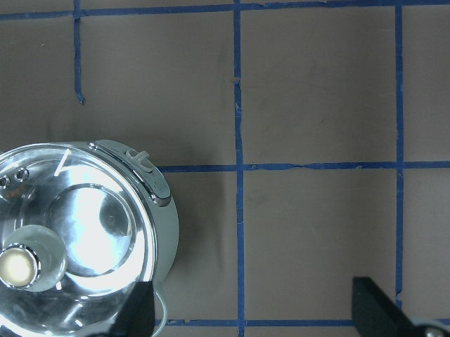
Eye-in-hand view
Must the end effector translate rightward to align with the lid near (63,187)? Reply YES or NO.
NO
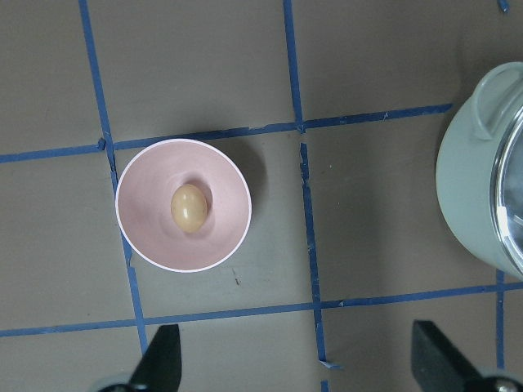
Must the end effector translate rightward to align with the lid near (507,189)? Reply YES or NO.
YES
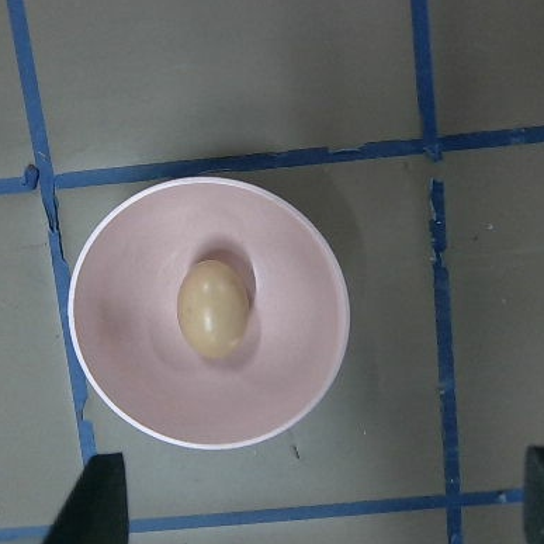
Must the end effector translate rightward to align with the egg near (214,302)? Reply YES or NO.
NO
